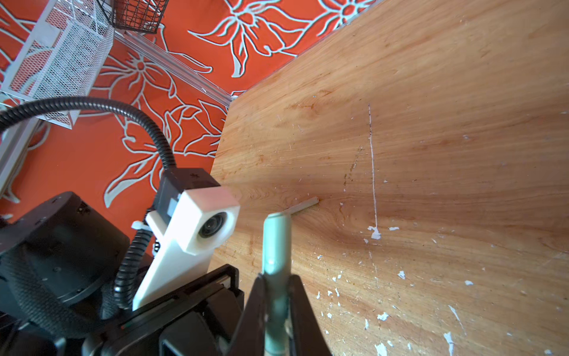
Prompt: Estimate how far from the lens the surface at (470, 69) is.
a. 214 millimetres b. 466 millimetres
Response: a.

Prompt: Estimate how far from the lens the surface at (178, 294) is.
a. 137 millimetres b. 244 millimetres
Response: a.

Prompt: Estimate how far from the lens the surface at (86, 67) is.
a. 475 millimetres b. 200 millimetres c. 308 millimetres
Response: a.

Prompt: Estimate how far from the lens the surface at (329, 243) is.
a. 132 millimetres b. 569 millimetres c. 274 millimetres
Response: c.

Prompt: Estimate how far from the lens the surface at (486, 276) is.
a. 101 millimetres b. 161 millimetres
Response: b.

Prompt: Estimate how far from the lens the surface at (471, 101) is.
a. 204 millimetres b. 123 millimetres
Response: a.

